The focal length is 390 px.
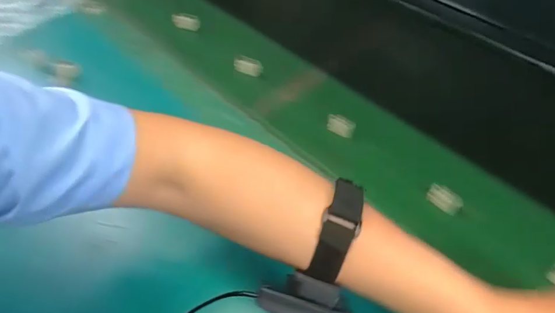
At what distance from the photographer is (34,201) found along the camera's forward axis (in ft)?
0.710

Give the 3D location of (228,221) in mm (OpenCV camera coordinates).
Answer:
(-36, 47, 281)

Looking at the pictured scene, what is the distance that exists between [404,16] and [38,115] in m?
0.651

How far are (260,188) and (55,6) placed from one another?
2.001 ft

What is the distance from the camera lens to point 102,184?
0.240 m

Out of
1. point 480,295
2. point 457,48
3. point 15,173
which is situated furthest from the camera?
point 457,48

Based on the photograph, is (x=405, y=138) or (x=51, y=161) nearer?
(x=51, y=161)

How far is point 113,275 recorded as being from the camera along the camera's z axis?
1.378ft

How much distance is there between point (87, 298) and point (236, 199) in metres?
0.258

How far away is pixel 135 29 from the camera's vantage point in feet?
2.213

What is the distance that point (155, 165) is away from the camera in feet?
0.869

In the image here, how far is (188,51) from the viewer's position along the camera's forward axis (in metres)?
0.656

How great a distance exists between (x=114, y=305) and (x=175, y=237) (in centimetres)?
9.6

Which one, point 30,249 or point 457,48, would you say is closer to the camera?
point 30,249

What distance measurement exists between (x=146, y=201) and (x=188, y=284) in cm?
17.5

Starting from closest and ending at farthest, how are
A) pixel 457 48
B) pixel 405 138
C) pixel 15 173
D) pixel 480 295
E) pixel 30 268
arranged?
pixel 15 173 → pixel 480 295 → pixel 30 268 → pixel 405 138 → pixel 457 48

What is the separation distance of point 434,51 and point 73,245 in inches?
23.87

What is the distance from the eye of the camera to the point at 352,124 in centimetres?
49.4

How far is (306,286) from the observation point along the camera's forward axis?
0.879 ft

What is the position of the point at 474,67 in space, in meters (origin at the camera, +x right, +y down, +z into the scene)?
(0.321, -0.145, 0.633)

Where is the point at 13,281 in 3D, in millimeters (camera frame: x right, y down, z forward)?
(-272, 128, 399)

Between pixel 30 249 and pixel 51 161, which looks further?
pixel 30 249

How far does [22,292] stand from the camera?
1.312 ft
